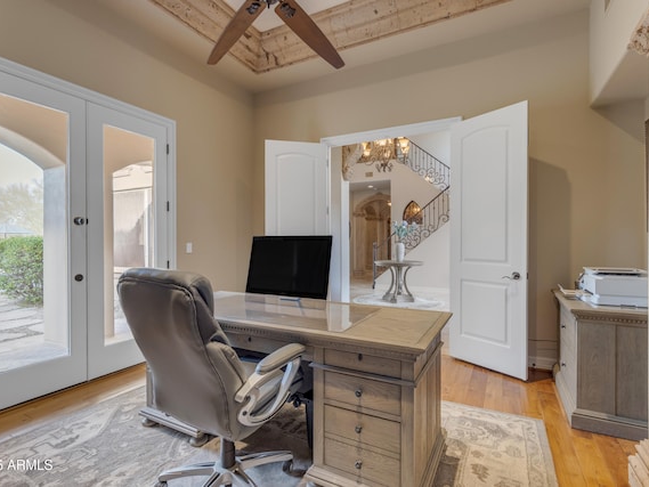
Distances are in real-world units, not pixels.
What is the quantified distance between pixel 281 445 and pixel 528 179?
2.95 metres

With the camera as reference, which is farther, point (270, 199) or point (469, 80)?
point (270, 199)

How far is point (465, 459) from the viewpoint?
6.07ft

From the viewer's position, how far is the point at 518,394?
8.65 ft

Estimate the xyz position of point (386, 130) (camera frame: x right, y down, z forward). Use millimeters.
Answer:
(710, -1288, 3843)

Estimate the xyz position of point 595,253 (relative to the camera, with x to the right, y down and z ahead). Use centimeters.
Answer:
(240, 9, 290)

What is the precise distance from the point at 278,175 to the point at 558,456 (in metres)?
3.54

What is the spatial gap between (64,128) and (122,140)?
19.1 inches

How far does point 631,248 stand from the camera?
2786mm

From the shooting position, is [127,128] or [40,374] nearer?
[40,374]

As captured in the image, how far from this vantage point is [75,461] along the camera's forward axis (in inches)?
74.5

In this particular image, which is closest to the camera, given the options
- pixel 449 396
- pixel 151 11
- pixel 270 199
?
pixel 449 396

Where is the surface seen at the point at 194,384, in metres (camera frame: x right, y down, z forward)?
(-0.51, 0.56, 1.36)

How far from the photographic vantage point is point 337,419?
5.10ft

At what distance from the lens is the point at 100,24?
119 inches

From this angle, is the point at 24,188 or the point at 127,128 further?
the point at 127,128

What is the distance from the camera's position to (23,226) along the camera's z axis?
8.66 ft

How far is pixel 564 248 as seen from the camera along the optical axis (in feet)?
9.89

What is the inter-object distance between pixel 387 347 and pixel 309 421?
0.88 m

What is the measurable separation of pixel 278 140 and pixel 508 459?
3970mm

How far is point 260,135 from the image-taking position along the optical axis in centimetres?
475

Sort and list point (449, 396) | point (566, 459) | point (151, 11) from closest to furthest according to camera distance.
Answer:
point (566, 459) → point (449, 396) → point (151, 11)

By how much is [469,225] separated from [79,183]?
347 centimetres
